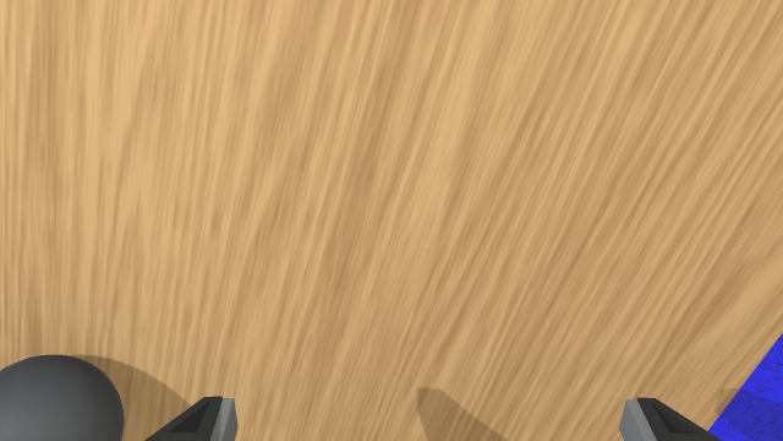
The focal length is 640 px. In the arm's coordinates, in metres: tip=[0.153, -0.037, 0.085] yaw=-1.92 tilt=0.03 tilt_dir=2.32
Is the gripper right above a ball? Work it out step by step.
Ball: at (59, 401)
Going straight down, the gripper lands at: (420, 263)
Offset right in the picture: about -0.091 m
Offset up in the picture: about -0.026 m
Picture right, in the arm's axes = (cos(yaw), sin(yaw)) = (cos(-1.92), sin(-1.92)) = (-0.342, -0.940)
Picture up, in the arm's axes = (-sin(yaw), cos(yaw)) = (0.940, -0.342)
Move = offset right * picture right + offset up * picture up = -0.091 * (-0.342, -0.940) + (-0.026) * (0.940, -0.342) = (0.007, 0.094) m
Goal = tip + move = (0.153, -0.037) + (0.007, 0.094) = (0.160, 0.057) m
Distance to move = sqrt(0.007^2 + 0.094^2) = 0.094 m
Lined up (within 0.02 m)? 0.094 >= 0.02, so no
